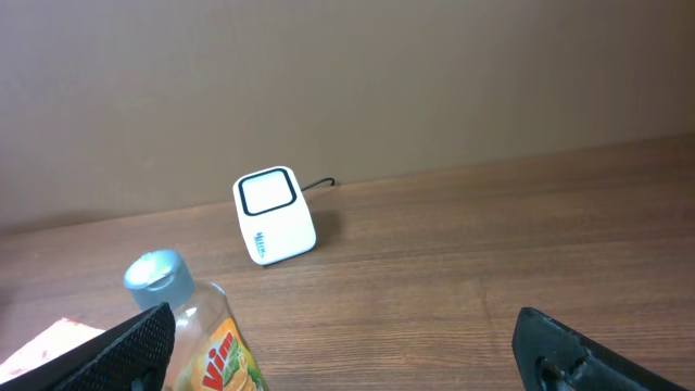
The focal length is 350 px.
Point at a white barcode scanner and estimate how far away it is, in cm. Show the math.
Location: (278, 231)
Opposite edges: (240, 225), (305, 203)
Span in pixels = √((305 - 240)² + (225 - 203)²) = 69 px
Actual span ≈ 8.7 cm
Distance from the camera = focal length × actual span / span in pixels = 350 × 8.7 / 69 = 44.1 cm
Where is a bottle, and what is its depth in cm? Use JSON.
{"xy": [211, 363], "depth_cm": 20.6}
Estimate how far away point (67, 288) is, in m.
0.510
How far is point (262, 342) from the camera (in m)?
0.345
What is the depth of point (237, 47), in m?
0.554
